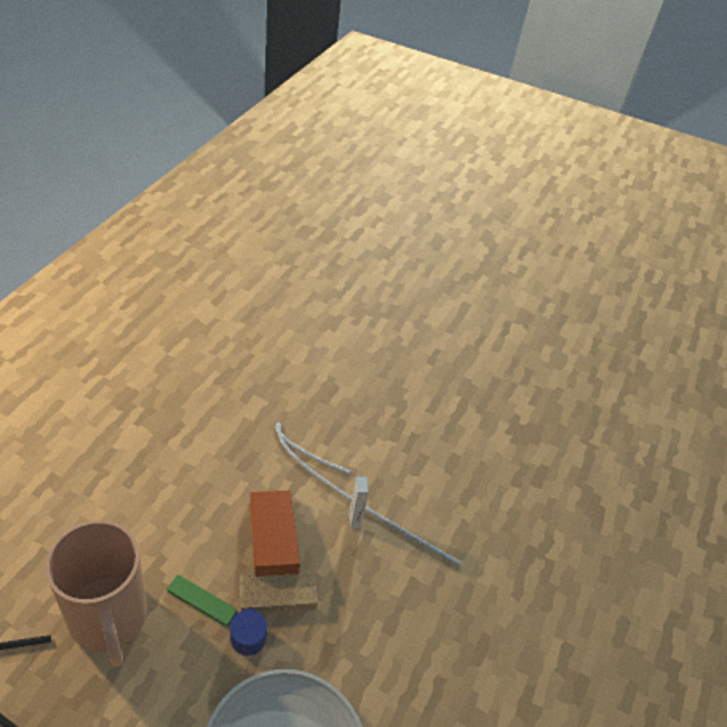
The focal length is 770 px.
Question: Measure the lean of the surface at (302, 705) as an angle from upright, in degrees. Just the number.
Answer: 88

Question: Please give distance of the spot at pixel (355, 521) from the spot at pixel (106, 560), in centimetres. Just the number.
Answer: 24.7

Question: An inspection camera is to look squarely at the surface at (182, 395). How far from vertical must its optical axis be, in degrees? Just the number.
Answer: 0

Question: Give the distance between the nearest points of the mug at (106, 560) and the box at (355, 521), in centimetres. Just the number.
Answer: 21.3

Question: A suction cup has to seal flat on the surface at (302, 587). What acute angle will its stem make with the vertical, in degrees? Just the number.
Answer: 0

